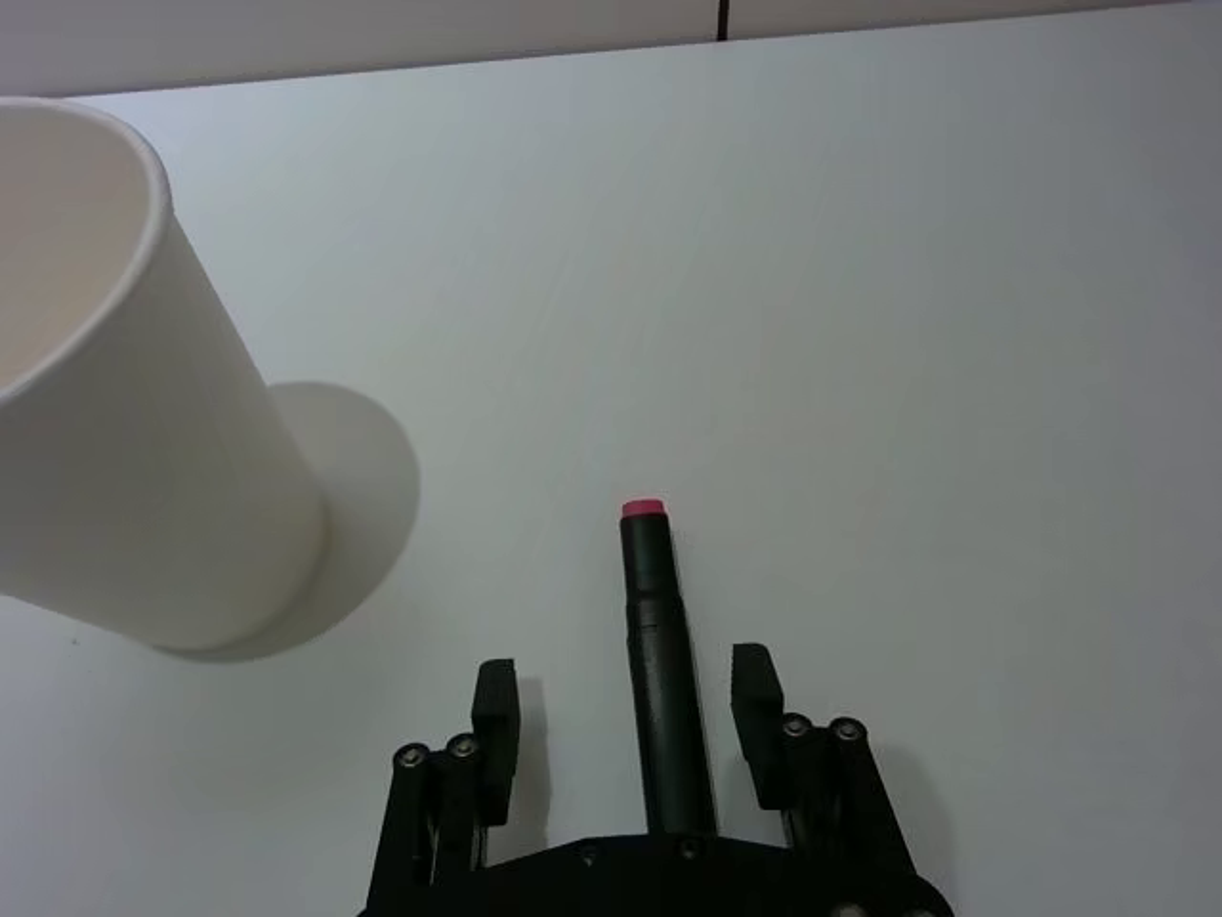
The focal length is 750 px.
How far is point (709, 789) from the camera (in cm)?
18.1
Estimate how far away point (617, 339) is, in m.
0.261
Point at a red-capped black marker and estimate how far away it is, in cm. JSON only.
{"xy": [676, 782], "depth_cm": 17.7}
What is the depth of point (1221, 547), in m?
0.221
